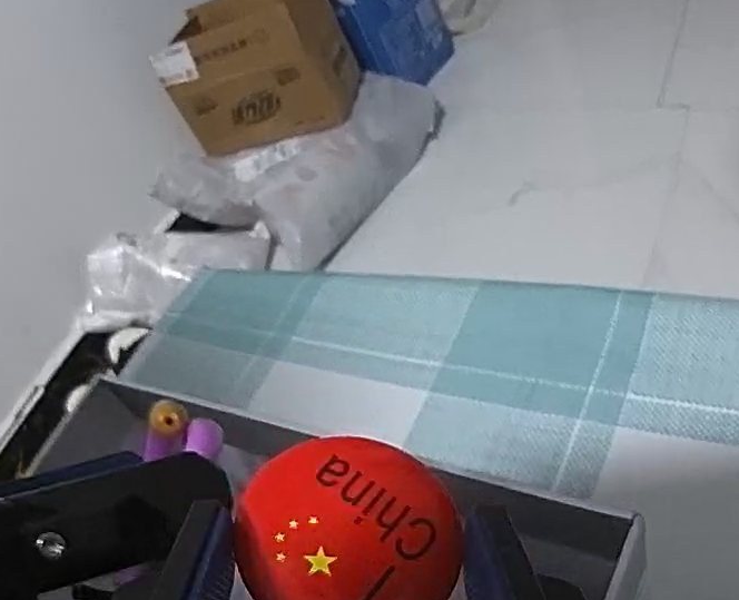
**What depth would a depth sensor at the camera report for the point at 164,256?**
100.5cm

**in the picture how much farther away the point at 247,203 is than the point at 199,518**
93.3cm

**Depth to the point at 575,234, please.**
88.4cm

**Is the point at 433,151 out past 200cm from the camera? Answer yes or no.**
No

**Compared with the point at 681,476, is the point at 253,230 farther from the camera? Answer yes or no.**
Yes

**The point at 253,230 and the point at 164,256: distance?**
15.4cm

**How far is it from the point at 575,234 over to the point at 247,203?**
49.0cm

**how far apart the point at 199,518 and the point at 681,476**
14.6cm

